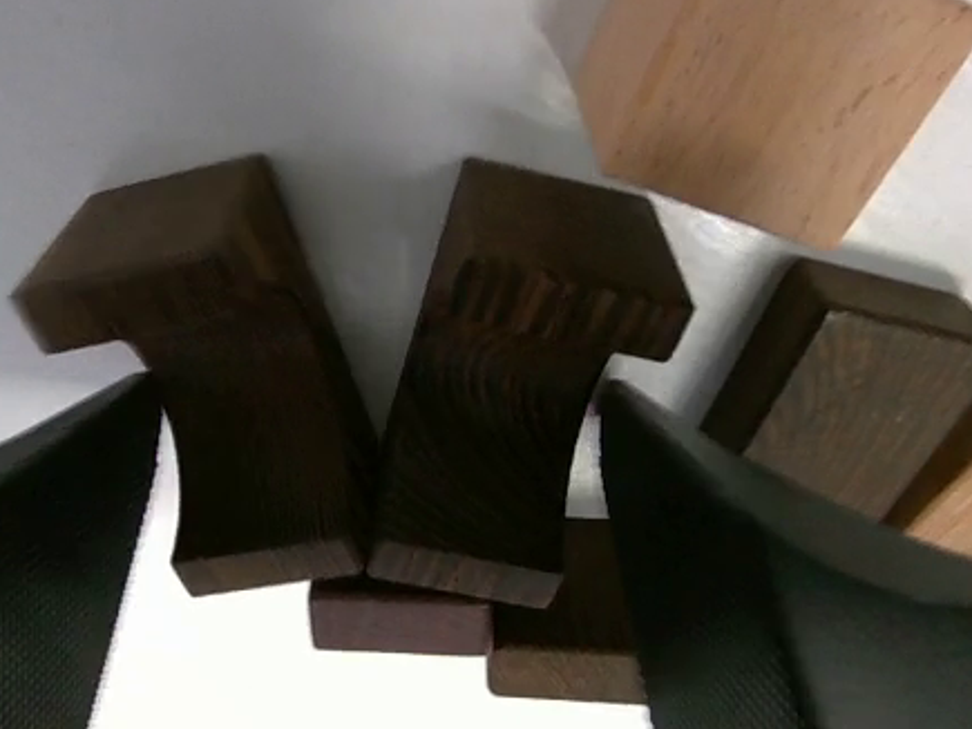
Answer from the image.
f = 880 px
As seen from the wrist camera, should the dark block near (861,390) be pushed left or right so that it lines up with the gripper?
Options: left | right
left
Ignoring horizontal offset, is the dark block near (861,390) down or up from the light tan block near (772,52) in the frame?
Options: up | down
down
Toward which side of the photo does the light tan block near (772,52) have to be moved to sit in line with the gripper?
Options: left | right
left
Would getting the dark block near (861,390) to the light tan block near (772,52) involve moving it closer to the camera or farther from the camera?
Options: farther | closer
closer
